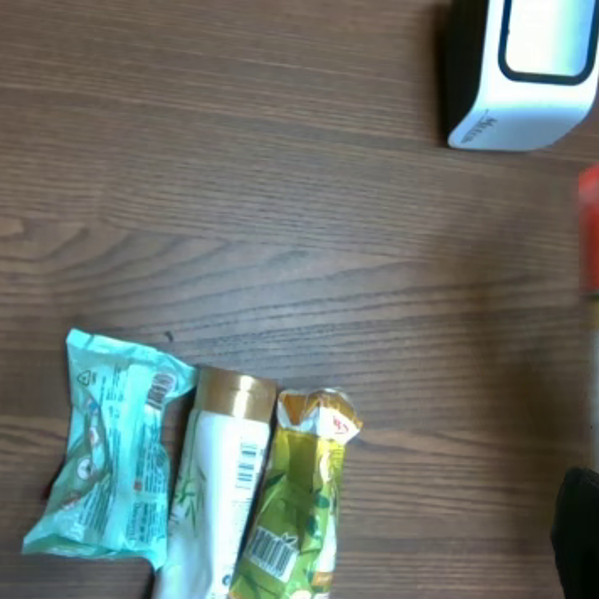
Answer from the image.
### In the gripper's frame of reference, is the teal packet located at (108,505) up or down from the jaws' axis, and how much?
16.3 cm down

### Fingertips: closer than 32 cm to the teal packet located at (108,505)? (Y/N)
Y

